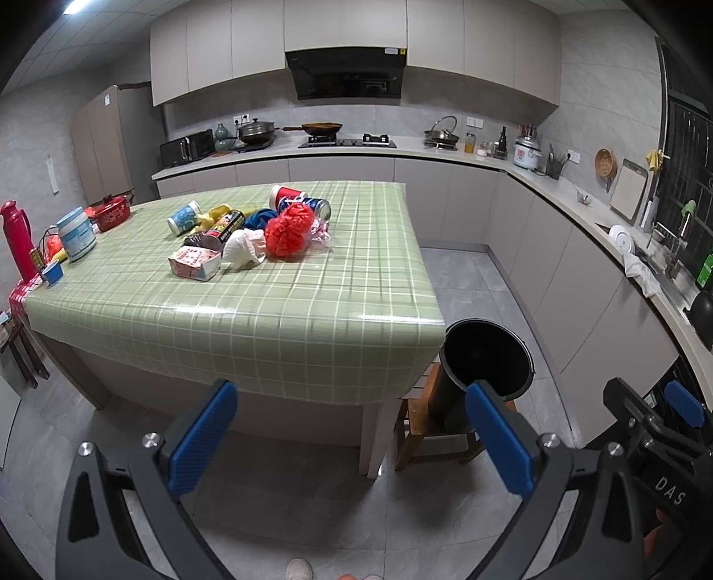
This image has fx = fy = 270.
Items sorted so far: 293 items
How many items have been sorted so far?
293 items
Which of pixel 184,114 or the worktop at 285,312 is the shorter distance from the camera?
worktop at 285,312
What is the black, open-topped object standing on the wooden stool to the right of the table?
It is a round black bin.
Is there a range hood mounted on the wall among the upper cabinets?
Yes, there is.
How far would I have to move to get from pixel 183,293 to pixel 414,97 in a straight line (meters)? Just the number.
2.40
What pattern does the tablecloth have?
It has a checked grid of pale lines on a green background.
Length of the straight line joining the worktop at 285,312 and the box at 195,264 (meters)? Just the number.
0.22
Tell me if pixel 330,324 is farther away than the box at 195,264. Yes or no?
no
